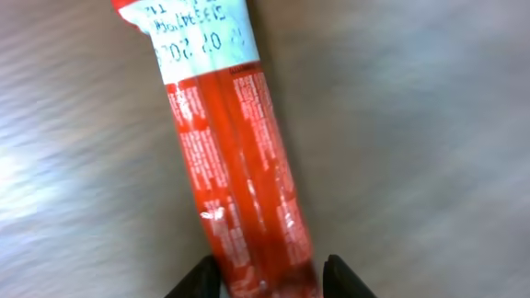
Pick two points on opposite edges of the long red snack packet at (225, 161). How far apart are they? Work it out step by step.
Actual size ≈ 2.8 cm
Edges: (189, 176), (281, 140)
Size in the image = √((281 − 189)² + (176 − 140)²) = 99 px
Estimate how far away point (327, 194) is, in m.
0.104
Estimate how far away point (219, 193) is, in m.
0.083
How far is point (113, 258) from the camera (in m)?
0.090
